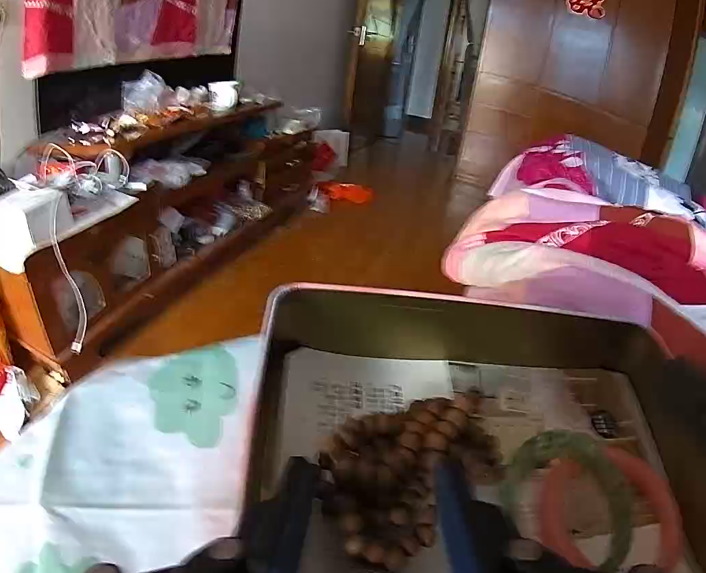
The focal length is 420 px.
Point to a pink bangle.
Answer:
(662, 505)

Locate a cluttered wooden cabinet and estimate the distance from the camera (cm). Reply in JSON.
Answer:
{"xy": [162, 197], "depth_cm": 110.3}

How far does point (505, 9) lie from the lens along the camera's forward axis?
7.350 feet

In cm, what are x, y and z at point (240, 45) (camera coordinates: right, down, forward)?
(-52.0, -114.2, 168.2)

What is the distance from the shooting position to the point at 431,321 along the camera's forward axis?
191mm

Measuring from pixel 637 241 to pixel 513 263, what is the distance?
270 mm

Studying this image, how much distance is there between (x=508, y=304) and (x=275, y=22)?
220.9 cm

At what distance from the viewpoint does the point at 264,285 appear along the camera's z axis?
4.636 ft

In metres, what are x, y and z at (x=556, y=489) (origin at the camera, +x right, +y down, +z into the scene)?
(0.090, 0.086, 0.154)

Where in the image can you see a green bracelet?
(528,466)

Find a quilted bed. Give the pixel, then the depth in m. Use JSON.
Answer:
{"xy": [641, 245], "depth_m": 0.588}

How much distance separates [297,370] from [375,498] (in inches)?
3.29

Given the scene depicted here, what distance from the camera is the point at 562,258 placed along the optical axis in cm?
48.3

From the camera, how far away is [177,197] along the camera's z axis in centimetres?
117.0

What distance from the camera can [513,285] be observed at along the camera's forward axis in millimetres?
523

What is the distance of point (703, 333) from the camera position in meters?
0.365

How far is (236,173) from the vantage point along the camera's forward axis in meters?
1.424

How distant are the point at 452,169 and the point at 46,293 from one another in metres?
2.933

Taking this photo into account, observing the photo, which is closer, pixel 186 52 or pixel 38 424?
pixel 38 424

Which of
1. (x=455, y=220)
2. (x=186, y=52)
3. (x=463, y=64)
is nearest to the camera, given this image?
(x=186, y=52)

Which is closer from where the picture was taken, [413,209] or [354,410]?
[354,410]

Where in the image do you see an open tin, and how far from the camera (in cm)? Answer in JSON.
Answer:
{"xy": [436, 307], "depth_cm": 18.5}

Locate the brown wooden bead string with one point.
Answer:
(408, 471)
